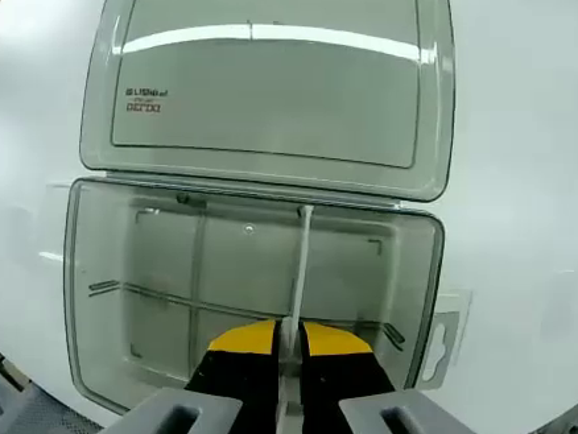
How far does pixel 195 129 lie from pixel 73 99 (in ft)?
0.491

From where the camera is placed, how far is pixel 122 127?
4.33 inches

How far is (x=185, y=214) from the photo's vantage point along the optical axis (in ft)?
0.473

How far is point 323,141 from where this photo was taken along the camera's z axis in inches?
4.18

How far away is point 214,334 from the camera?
0.141 metres

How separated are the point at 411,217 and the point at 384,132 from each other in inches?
1.38

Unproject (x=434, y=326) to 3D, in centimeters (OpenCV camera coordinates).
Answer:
(5.9, 4.5, 9.5)

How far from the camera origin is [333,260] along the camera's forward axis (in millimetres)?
141

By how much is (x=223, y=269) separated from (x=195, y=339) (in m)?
0.046

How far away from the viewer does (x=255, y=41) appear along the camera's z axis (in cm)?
9.9

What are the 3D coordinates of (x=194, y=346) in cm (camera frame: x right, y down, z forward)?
(-5.3, 7.5, 14.1)

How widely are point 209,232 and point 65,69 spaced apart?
207 millimetres

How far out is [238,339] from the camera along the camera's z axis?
0.091 meters

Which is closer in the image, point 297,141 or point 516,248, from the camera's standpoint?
point 297,141

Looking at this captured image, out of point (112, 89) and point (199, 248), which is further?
point (199, 248)

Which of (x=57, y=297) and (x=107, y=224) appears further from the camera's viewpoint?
(x=57, y=297)

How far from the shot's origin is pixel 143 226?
14.5cm

